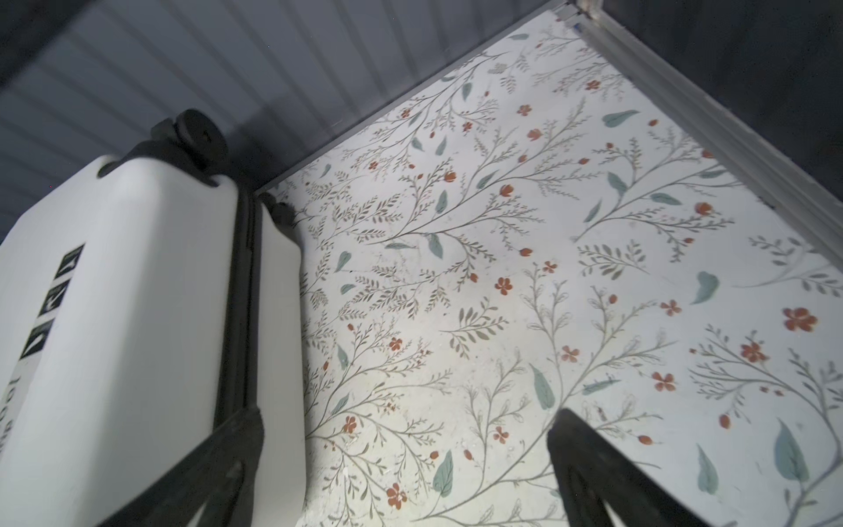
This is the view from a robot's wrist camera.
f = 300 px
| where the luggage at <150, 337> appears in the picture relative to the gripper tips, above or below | Above. |
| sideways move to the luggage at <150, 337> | Left 0.175 meters. |
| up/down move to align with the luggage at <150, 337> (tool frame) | Down 0.051 meters. |
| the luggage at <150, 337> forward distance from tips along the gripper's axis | 0.099 meters. |
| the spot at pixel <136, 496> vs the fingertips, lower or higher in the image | Lower. |
